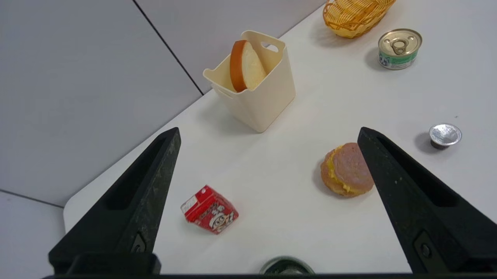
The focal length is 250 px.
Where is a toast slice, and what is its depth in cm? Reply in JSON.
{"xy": [247, 72], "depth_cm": 40.2}
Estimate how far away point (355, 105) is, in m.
0.436
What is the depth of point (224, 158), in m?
0.471
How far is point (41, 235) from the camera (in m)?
0.463
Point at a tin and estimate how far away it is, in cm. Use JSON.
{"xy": [399, 43], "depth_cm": 42.8}
